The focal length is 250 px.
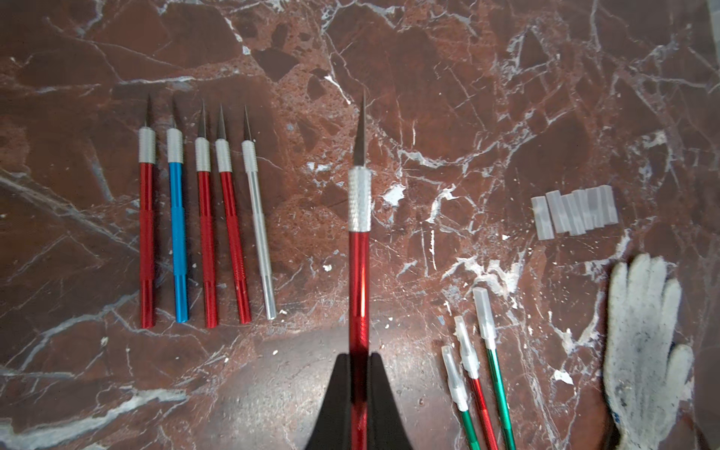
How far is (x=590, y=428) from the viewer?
255 mm

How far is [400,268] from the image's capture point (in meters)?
0.207

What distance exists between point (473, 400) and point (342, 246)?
0.170m

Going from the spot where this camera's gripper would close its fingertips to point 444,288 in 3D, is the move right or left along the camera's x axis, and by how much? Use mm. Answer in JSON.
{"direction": "right", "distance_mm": 75}

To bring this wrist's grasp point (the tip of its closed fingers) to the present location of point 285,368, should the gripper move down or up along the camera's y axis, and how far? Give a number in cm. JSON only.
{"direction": "down", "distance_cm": 4.4}

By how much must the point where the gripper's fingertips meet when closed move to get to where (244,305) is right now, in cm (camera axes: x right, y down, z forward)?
(-7.5, 0.0, 7.1)

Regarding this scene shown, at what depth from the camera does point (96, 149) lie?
15.3 cm

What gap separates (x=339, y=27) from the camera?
0.204m

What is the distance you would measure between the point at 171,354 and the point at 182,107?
0.150 meters

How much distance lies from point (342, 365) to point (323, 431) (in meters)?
0.024

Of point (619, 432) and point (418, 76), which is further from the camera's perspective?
point (619, 432)

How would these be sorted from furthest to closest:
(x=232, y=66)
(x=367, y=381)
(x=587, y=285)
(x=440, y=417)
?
1. (x=587, y=285)
2. (x=440, y=417)
3. (x=232, y=66)
4. (x=367, y=381)

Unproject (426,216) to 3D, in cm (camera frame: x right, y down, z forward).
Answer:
(5.9, -0.6, 21.7)

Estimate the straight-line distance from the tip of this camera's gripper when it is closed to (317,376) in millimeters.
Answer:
106

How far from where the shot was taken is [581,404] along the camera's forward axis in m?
0.254

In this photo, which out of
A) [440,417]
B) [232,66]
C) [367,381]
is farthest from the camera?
[440,417]

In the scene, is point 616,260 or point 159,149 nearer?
point 159,149

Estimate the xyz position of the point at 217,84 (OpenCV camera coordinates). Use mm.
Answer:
(-98, -91, 175)

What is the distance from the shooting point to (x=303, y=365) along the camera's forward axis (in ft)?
0.590

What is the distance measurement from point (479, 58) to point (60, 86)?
12.58 inches

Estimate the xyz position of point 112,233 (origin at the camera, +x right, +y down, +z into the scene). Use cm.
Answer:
(-14.9, 0.6, 15.3)

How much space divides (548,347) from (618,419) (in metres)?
0.105

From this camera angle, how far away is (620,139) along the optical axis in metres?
0.301

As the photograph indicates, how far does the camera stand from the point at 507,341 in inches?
9.18

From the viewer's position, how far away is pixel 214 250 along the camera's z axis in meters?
0.168

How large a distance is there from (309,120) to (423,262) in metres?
0.141
